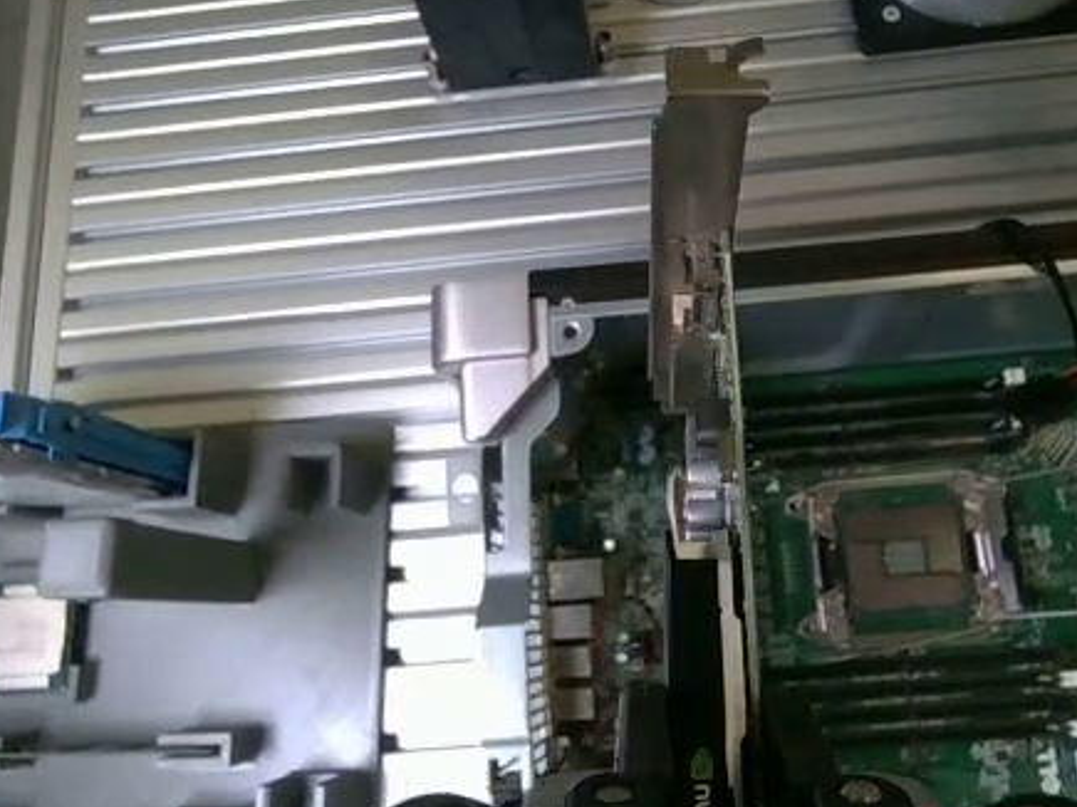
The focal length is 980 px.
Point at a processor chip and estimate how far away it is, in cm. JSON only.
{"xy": [904, 558], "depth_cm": 44.7}
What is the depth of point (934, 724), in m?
0.427
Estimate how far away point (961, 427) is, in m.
0.458
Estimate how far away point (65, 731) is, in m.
0.470
